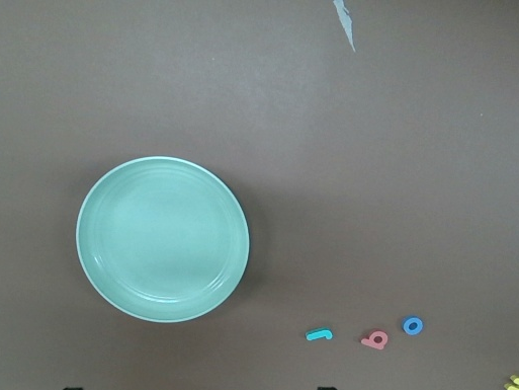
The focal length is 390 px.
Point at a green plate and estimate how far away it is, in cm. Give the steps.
Position in the image: (161, 237)
Endpoints: (76, 239), (248, 239)
Size in the image = 248 - 76 = 172 px
Real size ≈ 19.6 cm
Distance from the camera = focal length * real size / size in the image = 390 * 19.6 / 172 = 44.4 cm
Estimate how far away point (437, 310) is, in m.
0.501
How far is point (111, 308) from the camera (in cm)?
50.0
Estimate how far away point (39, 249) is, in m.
0.477
